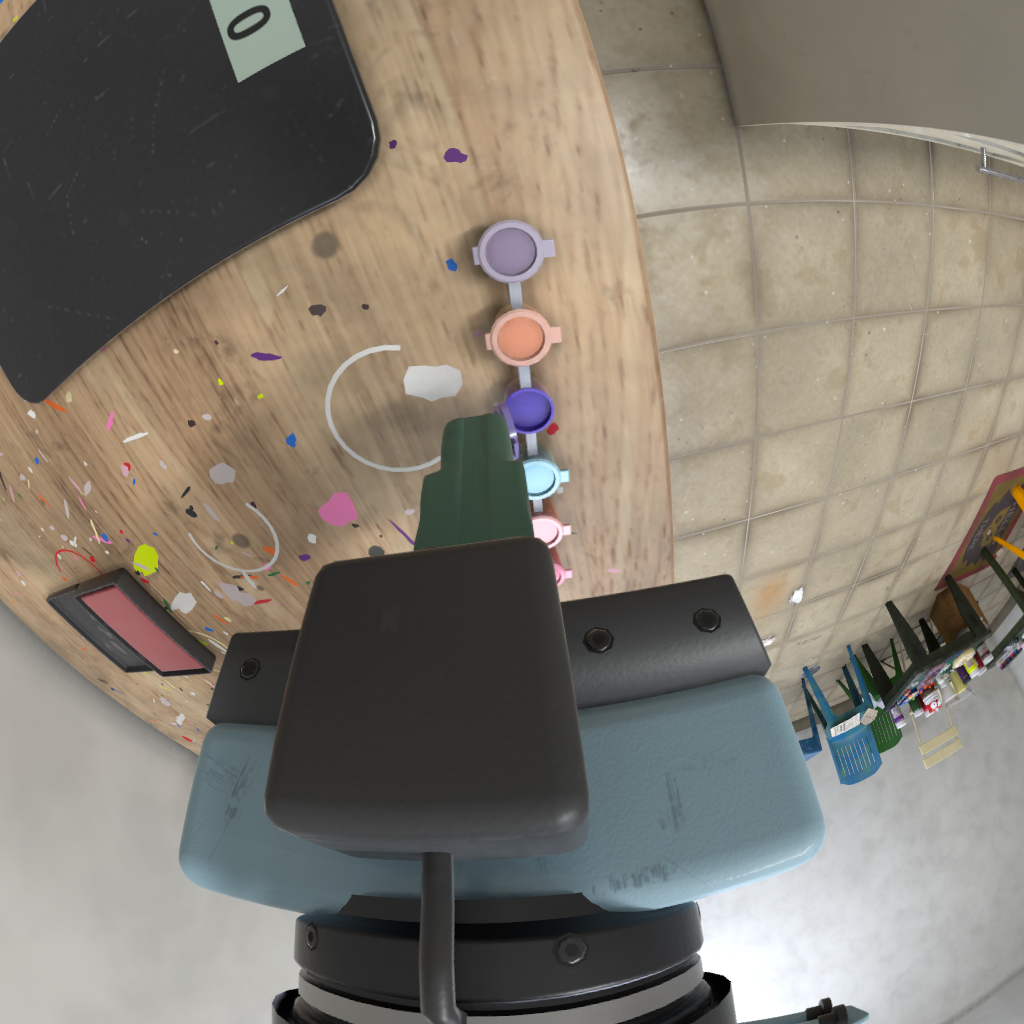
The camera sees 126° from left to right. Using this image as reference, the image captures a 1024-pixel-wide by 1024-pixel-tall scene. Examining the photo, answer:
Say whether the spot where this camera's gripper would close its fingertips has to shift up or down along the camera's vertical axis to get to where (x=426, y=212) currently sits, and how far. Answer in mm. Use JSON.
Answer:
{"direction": "up", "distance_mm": 81}

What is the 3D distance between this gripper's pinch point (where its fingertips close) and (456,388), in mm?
38

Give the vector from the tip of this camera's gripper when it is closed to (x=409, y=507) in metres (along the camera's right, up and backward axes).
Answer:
(-0.038, -0.019, -0.062)

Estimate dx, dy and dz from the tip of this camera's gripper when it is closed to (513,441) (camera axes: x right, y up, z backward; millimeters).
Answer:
(11, 2, 5)

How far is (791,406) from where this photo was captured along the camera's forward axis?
1.032m

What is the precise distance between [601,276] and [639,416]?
6.4 centimetres

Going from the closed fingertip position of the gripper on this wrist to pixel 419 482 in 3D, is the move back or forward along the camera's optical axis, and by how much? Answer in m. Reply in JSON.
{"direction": "forward", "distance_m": 0.052}

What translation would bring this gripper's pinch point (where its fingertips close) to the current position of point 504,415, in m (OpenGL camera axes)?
(0.008, 0.011, 0.004)

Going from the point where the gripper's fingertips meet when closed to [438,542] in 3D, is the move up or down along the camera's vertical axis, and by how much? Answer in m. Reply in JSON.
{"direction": "down", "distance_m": 0.028}

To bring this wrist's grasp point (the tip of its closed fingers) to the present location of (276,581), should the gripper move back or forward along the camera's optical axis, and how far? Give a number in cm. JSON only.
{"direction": "forward", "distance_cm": 9.2}

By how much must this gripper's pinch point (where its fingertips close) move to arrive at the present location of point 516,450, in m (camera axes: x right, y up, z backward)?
(0.012, -0.001, 0.005)

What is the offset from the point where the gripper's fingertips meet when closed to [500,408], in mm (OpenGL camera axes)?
(7, 14, 2)

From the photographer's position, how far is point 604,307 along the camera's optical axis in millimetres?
160

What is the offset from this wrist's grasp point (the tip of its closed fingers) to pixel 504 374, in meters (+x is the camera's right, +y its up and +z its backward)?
(0.008, 0.033, -0.021)

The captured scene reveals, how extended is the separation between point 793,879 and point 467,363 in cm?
336.1

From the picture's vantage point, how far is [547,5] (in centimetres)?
8.5

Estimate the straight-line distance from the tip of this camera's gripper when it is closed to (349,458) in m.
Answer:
0.075

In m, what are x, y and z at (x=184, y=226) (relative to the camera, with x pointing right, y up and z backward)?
(-0.111, 0.097, -0.109)

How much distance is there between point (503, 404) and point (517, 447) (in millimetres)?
17

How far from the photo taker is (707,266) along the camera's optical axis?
808 mm
